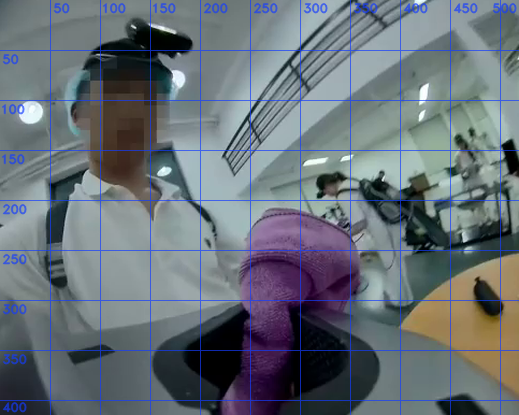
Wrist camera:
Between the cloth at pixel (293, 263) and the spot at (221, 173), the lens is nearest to the cloth at pixel (293, 263).
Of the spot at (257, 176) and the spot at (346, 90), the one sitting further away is the spot at (257, 176).
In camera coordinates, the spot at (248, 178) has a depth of 4.1m.
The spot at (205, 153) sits 4.5m from the camera.
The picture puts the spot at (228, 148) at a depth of 4.4m.
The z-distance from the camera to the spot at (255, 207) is 4.8m.
